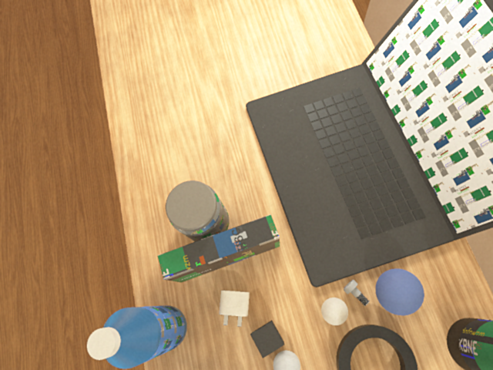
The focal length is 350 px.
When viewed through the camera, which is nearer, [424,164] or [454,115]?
[454,115]

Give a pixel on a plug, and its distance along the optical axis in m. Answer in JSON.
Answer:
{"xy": [234, 305], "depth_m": 0.542}

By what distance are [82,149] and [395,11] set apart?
125.3cm

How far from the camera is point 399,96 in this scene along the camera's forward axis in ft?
1.980

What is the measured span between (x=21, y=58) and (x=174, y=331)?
1.617 metres

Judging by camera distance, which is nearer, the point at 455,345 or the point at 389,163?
the point at 455,345

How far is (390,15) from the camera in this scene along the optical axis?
1.186 metres

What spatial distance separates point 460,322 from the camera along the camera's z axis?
513 mm

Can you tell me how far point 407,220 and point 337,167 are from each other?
14.2 cm

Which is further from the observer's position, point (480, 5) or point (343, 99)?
point (343, 99)

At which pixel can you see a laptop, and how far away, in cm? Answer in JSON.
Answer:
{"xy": [388, 144], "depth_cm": 61.2}

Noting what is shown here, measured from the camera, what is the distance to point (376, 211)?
57.8 cm

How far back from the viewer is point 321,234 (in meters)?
0.576

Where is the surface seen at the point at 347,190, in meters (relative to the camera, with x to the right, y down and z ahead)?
(0.171, 0.009, 0.594)

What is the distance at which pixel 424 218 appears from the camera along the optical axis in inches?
22.36

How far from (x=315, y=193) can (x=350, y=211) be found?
0.065m

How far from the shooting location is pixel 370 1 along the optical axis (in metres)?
1.290

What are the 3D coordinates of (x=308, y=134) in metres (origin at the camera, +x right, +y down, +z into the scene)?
(0.113, -0.092, 0.634)

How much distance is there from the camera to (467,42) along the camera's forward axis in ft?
1.596
